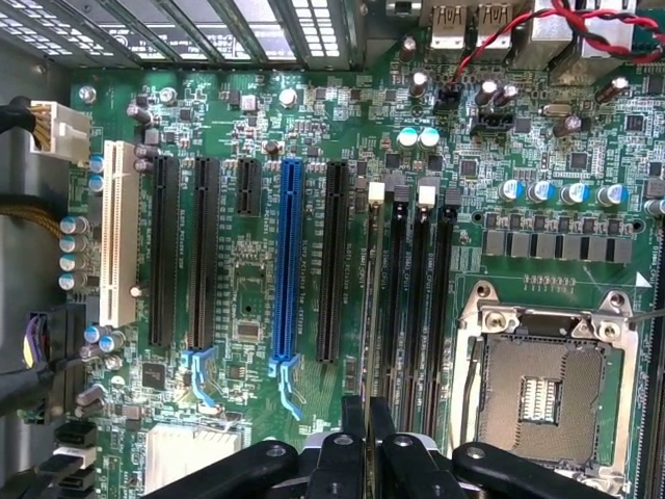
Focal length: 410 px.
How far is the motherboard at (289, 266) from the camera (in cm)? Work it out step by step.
Physical span ≈ 27.1 cm
Edges: (62, 267), (657, 265)
Span in the image = √((657 − 62)² + (267 − 265)²) = 595 px
Depth = focal length × physical span ÷ span in the image = 410 × 27.1 ÷ 595 = 18.7 cm
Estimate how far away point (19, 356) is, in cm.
18.8
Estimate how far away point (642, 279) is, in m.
0.175
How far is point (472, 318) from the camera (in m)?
0.182
